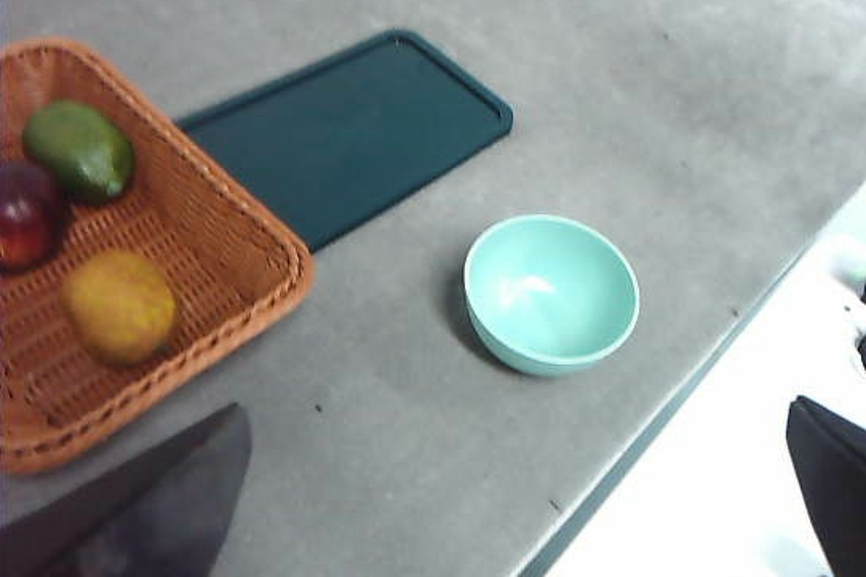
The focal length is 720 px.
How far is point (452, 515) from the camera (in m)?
0.431
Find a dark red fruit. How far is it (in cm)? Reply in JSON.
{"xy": [27, 211], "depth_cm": 43.4}
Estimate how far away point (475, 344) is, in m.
0.507
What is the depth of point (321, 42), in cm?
67.4
